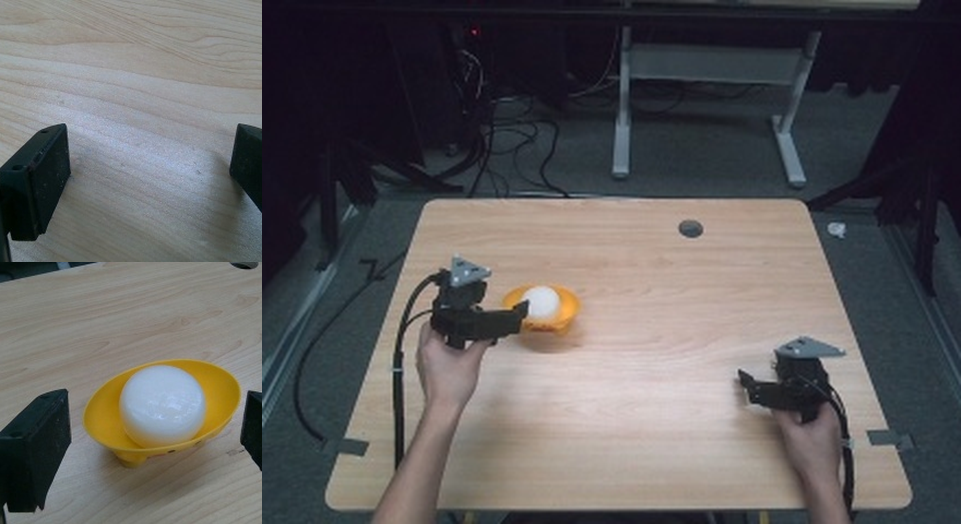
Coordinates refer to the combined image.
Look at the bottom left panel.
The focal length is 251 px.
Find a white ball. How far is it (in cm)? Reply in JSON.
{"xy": [163, 404], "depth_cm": 18.0}
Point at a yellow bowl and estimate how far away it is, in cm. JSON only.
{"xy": [219, 391], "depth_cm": 21.4}
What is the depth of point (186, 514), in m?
0.199
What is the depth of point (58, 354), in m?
0.289
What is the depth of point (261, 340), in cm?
31.2
